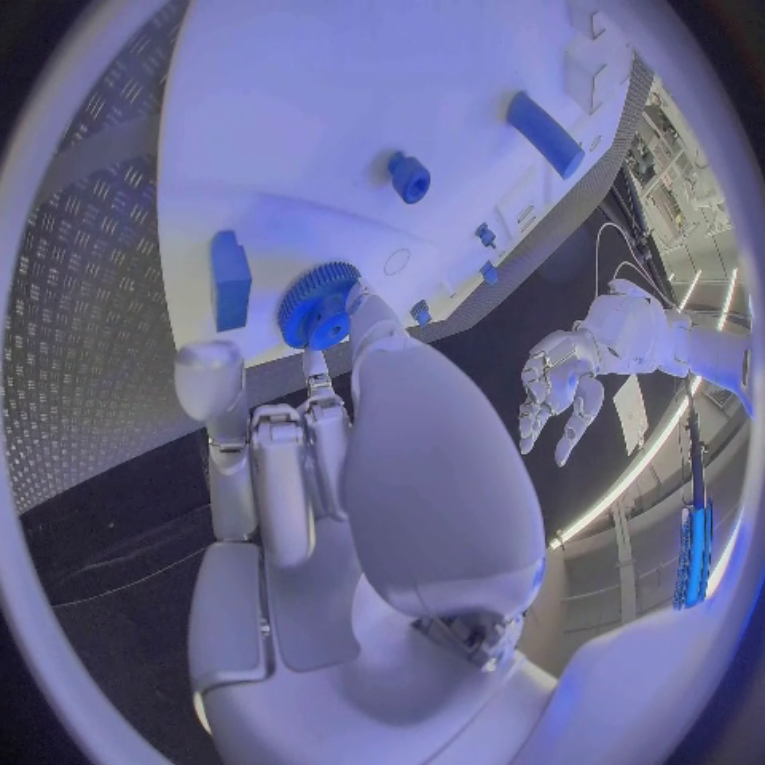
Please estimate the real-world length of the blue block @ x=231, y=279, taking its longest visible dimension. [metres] I'd say 0.032 m.
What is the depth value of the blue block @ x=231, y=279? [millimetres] It's roughly 59 mm from the lens.
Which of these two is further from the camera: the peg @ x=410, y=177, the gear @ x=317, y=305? The gear.
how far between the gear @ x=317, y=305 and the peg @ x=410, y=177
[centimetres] The distance is about 7.6 cm.
